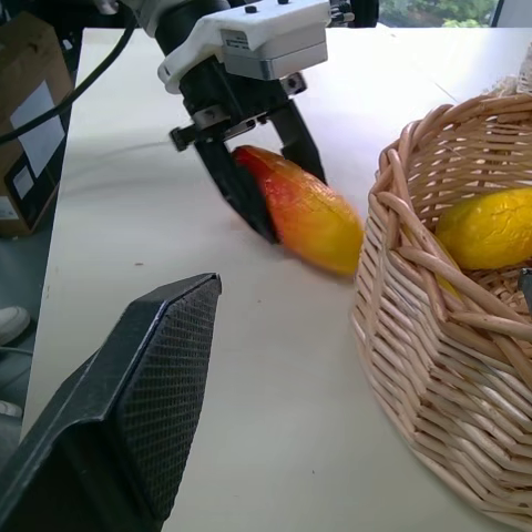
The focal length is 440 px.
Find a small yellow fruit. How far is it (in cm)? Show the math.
Location: (495, 229)
Edge pixels: (491, 194), (506, 265)
Size in pixels = √((506 − 491)² + (265 − 194)²) = 73 px
Physical size ≈ 4.2 cm
Distance from the camera = focal length × physical size / size in pixels = 440 × 4.2 / 73 = 25.3 cm
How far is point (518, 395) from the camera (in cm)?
13.3
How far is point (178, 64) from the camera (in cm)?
22.4
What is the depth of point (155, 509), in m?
0.07
